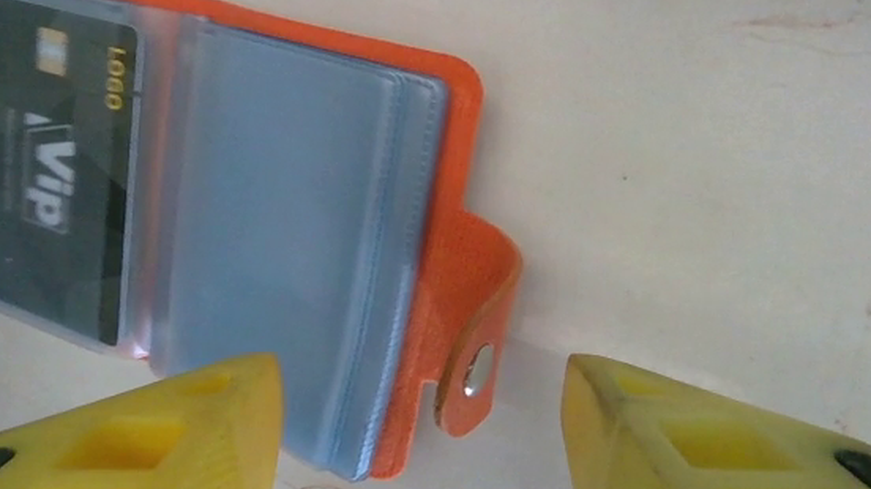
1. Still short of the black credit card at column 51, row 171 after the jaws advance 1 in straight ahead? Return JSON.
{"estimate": true}
